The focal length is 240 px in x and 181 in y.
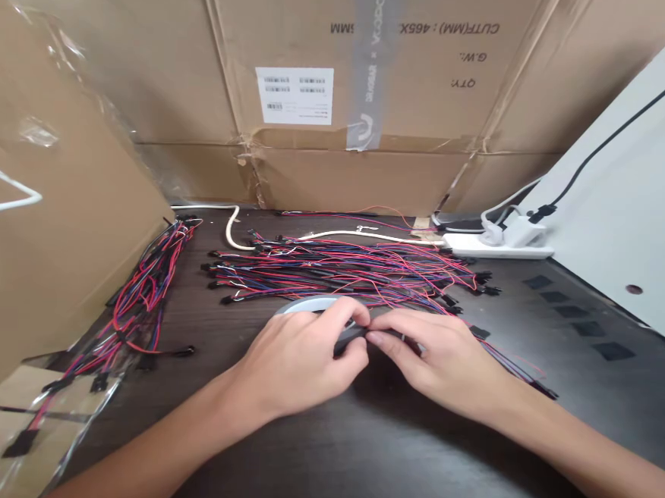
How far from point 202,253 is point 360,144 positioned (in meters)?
0.344

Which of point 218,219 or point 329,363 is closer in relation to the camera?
point 329,363

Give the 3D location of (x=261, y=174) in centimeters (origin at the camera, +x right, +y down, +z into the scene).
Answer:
(-13.2, -18.4, 42.5)

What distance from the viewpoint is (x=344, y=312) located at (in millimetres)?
188

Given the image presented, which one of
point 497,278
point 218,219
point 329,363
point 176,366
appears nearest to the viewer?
point 329,363

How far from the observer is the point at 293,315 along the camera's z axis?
0.191m

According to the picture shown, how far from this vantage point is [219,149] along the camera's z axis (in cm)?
38.0

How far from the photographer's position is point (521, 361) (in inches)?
10.40

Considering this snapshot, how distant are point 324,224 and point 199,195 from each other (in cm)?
28.2

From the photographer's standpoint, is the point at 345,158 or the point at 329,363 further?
the point at 345,158

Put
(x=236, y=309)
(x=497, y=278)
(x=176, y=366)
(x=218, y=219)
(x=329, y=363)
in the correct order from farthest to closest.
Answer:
1. (x=218, y=219)
2. (x=497, y=278)
3. (x=236, y=309)
4. (x=176, y=366)
5. (x=329, y=363)

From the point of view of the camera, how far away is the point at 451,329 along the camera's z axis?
18.1cm

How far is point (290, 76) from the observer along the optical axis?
289 millimetres

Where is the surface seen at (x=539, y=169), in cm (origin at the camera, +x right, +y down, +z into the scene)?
(34.3, -17.9, 40.2)

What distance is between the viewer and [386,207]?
48.8cm

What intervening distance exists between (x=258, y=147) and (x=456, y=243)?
1.260 feet

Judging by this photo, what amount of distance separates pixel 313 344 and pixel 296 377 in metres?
0.029

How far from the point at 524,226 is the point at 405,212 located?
0.201 m

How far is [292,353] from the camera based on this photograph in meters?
0.169

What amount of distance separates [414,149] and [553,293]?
13.41 inches

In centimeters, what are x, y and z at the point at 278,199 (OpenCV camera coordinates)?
(-11.2, -13.7, 47.9)

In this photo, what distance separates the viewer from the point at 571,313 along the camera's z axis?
328 mm
